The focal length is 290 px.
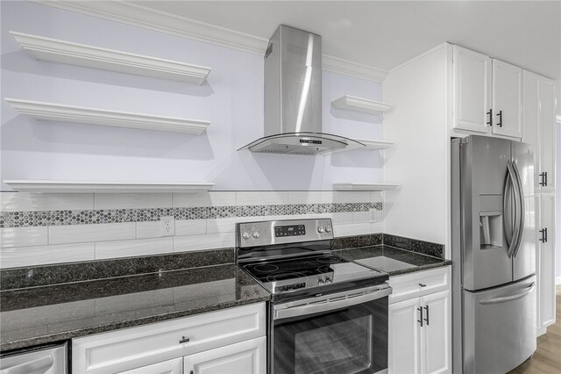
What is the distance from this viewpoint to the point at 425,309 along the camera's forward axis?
1896mm

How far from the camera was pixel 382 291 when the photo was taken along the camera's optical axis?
163 centimetres

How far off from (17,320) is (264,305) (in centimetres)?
97

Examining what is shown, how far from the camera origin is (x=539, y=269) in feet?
8.45

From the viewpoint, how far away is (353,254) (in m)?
2.21

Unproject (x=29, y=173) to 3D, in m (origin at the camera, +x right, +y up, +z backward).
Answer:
(-1.31, 0.07, -1.49)

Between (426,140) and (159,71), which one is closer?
(159,71)

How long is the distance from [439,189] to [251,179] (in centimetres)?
136

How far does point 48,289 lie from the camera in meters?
1.43

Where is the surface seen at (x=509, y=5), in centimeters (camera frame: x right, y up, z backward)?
(131, 103, -163)

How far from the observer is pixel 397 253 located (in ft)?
7.34

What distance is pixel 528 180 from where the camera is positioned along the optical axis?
222cm

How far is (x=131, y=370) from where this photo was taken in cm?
114

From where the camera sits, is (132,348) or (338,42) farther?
(338,42)

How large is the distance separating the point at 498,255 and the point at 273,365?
1693mm

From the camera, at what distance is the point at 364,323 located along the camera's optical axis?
1.61 meters

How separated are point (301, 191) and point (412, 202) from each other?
90cm

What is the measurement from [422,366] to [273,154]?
175 centimetres

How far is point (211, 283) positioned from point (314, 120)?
118 cm

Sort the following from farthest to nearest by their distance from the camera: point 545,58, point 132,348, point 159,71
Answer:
point 545,58
point 159,71
point 132,348

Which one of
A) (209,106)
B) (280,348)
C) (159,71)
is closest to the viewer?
(280,348)

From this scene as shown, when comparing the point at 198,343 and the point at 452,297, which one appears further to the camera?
the point at 452,297

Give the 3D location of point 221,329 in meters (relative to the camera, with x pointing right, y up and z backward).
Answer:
(-0.27, -0.64, -1.29)
